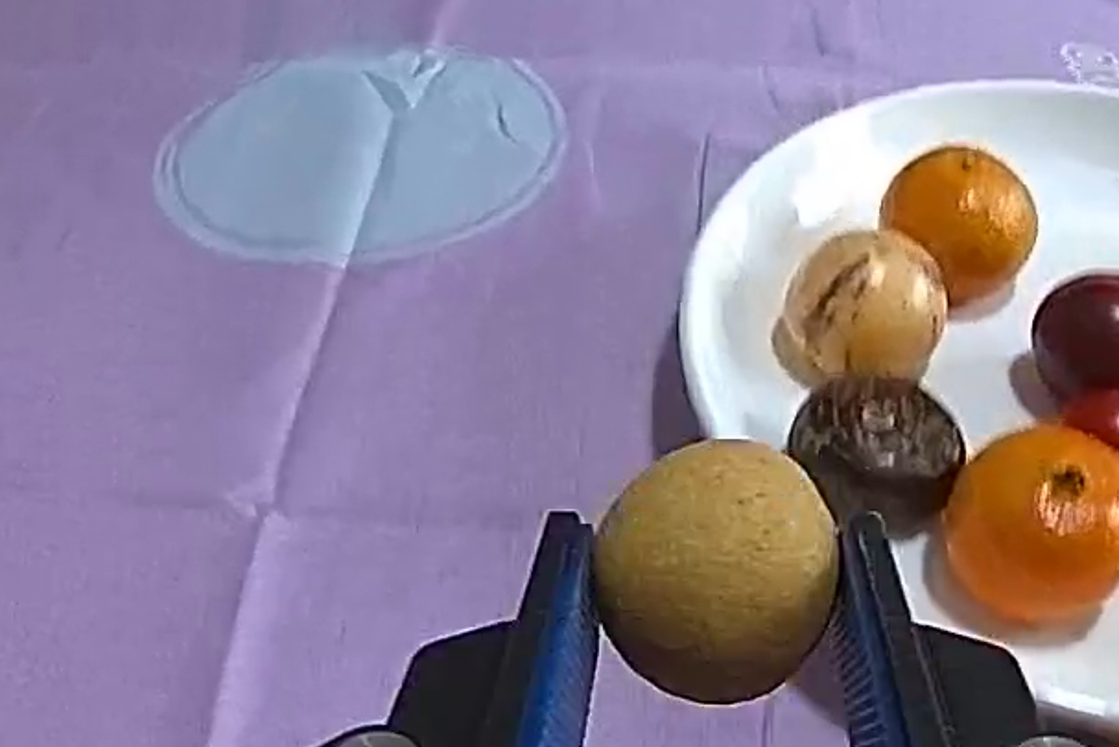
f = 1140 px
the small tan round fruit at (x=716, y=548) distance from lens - 11.2 cm.
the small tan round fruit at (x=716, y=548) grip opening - 2.5 cm.
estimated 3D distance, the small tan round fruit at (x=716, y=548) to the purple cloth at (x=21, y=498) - 25.9 cm.
